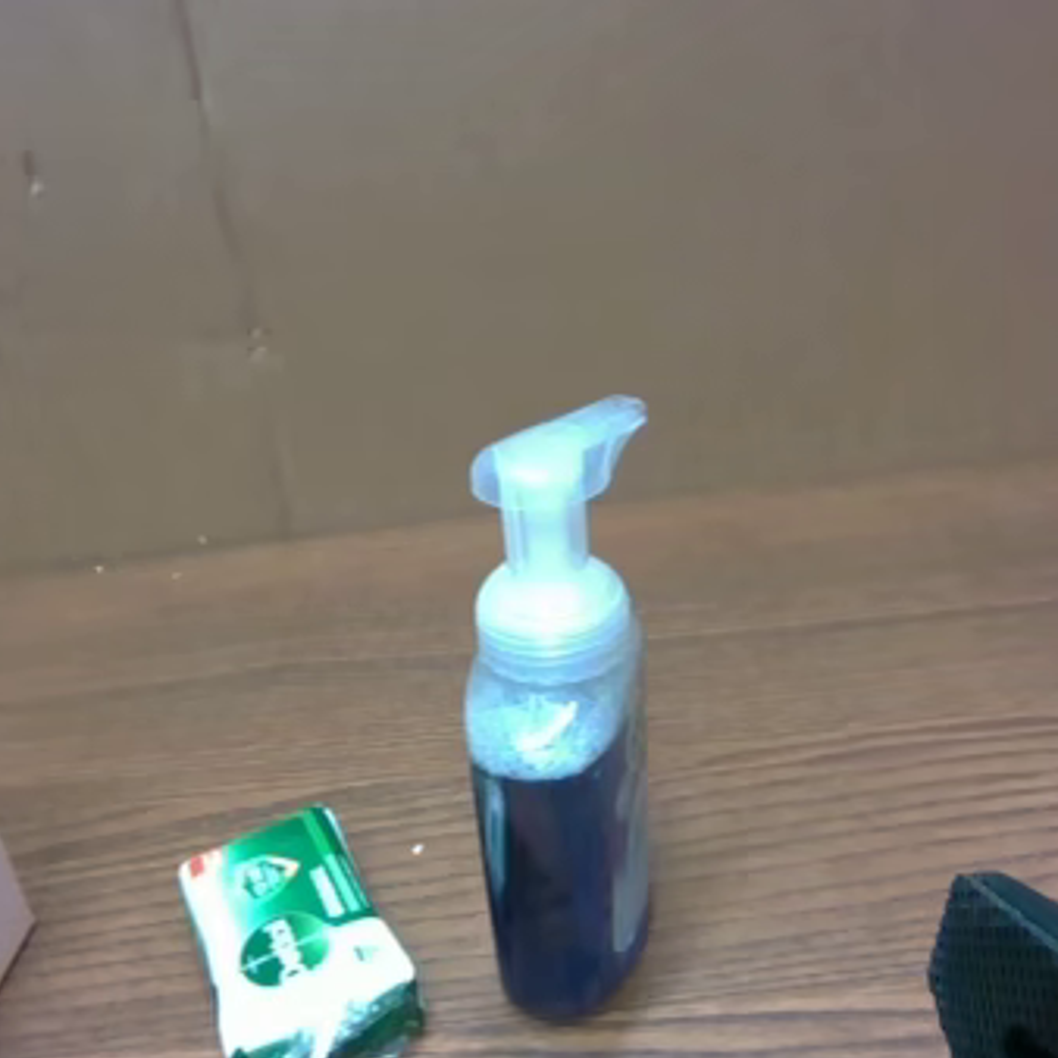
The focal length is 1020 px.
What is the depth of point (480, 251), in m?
0.564
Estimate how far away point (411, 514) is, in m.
0.634
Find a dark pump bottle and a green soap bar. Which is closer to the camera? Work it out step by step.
Dark pump bottle: pixel (558, 752), depth ≈ 26.3 cm
Green soap bar: pixel (298, 946), depth ≈ 30.4 cm
Compare the depths: 26.3 < 30.4
Closer: dark pump bottle
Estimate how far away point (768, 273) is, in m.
0.568
